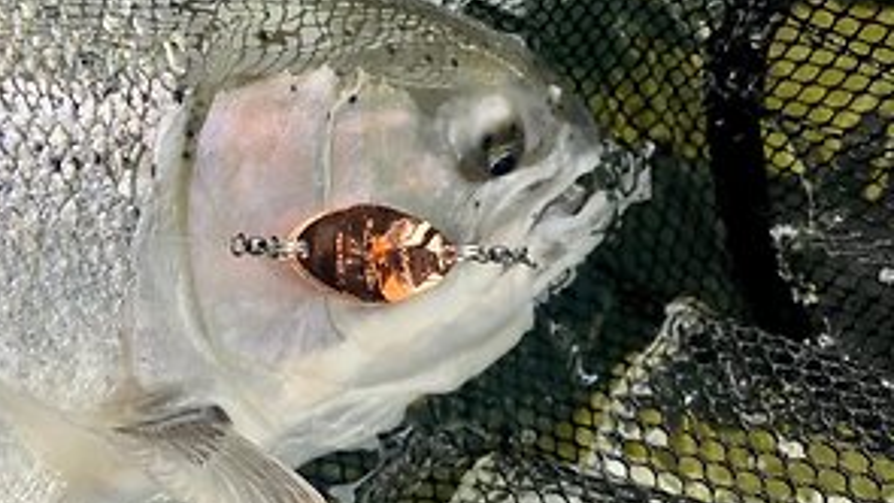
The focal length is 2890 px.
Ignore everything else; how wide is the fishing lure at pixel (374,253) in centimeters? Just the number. 2.9
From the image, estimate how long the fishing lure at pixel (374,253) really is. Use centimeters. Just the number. 9.0
